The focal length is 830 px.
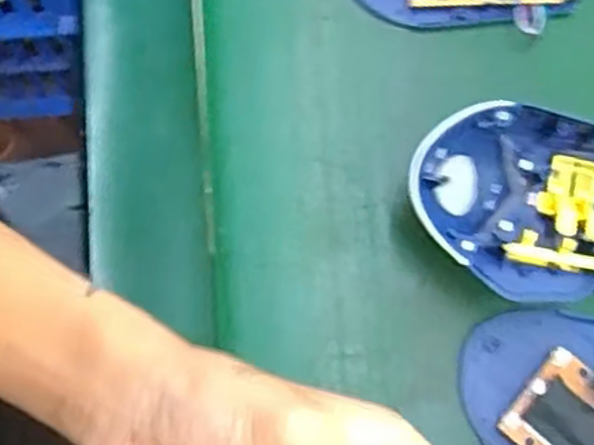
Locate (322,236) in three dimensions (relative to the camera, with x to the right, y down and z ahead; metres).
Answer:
(0.011, 0.007, 0.367)

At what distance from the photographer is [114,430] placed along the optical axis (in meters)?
0.260

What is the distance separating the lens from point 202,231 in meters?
0.362

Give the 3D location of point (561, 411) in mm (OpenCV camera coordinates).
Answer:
(109, 78, 342)

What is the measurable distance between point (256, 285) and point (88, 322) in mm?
103

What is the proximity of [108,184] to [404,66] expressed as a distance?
0.144 m

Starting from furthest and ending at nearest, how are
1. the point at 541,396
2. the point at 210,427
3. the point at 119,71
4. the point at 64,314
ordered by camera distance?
the point at 119,71, the point at 541,396, the point at 64,314, the point at 210,427

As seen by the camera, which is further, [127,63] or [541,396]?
[127,63]

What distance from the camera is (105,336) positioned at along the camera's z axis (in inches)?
10.53

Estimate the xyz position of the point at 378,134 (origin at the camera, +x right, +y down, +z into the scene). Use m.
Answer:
(0.036, -0.039, 0.378)

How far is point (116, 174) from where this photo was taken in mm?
363

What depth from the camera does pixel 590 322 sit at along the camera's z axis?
14.17 inches

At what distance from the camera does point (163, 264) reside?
35.9 cm

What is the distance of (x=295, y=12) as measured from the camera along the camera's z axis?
1.289 feet

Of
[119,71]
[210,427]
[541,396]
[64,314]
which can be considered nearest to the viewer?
[210,427]

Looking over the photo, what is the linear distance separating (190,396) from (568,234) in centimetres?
18.8

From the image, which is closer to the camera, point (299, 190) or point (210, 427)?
point (210, 427)

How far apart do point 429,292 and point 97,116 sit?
165 millimetres

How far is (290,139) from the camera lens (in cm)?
37.3

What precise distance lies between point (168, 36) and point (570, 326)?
0.219m

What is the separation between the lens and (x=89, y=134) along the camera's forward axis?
1.209 feet

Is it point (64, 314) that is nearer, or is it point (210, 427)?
point (210, 427)

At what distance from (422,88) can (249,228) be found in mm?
103
